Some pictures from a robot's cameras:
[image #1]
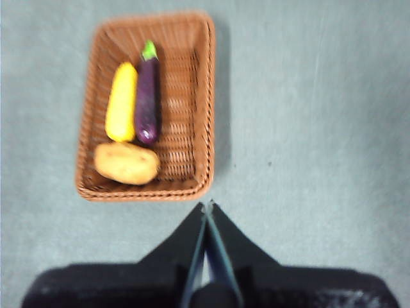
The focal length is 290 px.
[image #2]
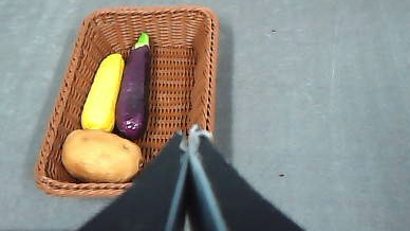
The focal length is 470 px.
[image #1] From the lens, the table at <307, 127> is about 44.2 cm away.
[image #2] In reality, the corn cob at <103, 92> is 3.7 cm wide.
